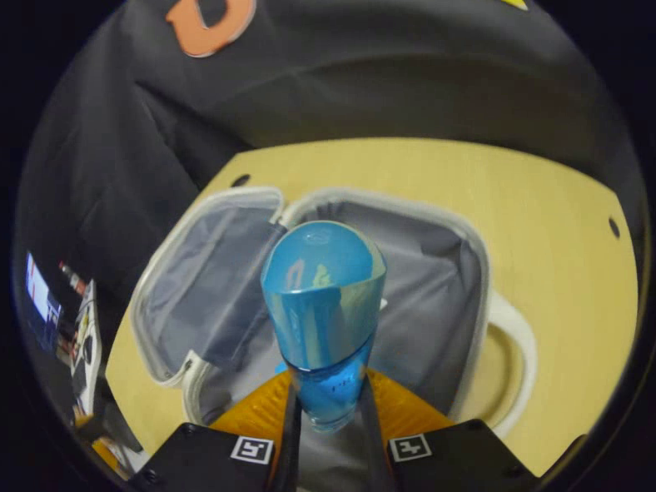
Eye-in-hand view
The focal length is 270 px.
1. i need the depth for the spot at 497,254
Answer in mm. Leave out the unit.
302
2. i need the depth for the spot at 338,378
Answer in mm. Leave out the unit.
90
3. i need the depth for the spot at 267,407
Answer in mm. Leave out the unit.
93
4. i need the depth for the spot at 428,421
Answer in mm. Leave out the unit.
79
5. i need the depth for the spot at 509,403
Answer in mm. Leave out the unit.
188
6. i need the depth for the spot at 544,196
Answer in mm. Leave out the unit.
330
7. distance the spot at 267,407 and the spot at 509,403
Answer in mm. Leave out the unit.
258
